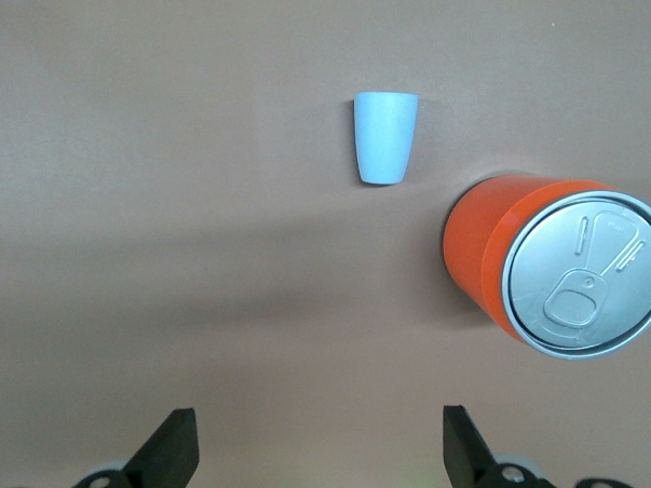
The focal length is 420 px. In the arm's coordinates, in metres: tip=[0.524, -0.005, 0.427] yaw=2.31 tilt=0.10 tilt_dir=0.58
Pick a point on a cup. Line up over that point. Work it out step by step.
Cup: pixel (384, 113)
Spot straight below the gripper: (342, 236)
Gap right in the picture ≈ 0.052 m
Gap up in the picture ≈ 0.155 m
Picture right, in the arm's axes = (cos(yaw), sin(yaw)) = (cos(2.31), sin(2.31)) = (-0.674, 0.739)
Picture up, in the arm's axes = (-sin(yaw), cos(yaw)) = (-0.739, -0.674)
Move = gap right × picture right + gap up × picture up = 0.052 × (-0.674, 0.739) + 0.155 × (-0.739, -0.674) = (-0.150, -0.066) m
Target = tip + move = (0.524, -0.005) + (-0.150, -0.066) = (0.374, -0.071) m
Length of the move = √((-0.150)² + (-0.066)²) = 0.164 m
Lined up already (within 0.02 m)? 0.164 ≥ 0.02, so no
